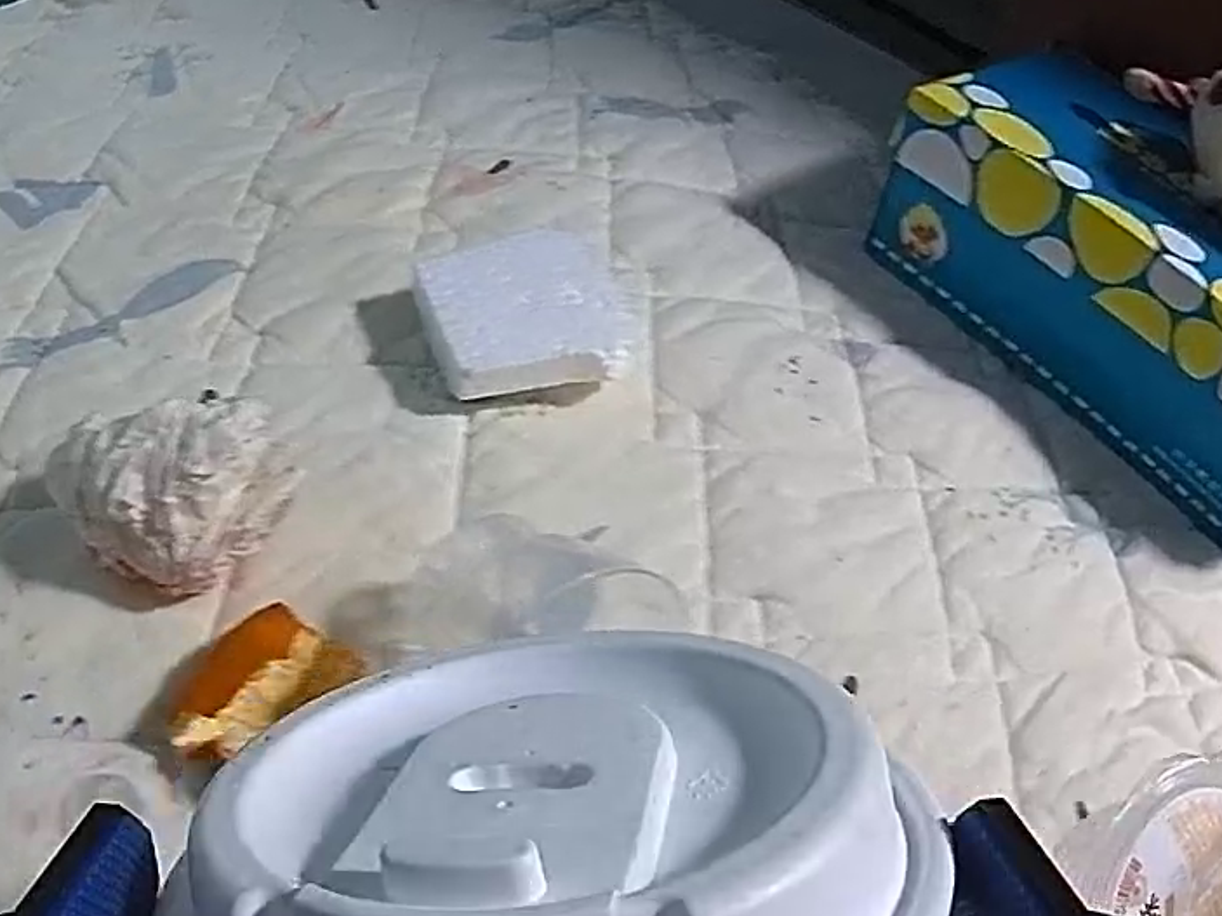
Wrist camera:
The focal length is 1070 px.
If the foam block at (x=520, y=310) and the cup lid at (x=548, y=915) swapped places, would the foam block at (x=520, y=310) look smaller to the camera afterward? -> No.
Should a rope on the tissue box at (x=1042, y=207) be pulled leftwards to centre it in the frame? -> Yes.
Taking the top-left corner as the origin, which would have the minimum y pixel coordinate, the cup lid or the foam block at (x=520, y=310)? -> The foam block.
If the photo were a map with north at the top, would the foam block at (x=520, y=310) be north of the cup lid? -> Yes.
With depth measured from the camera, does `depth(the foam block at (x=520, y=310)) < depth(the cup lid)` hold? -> No.
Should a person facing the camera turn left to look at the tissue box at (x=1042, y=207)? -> Yes.
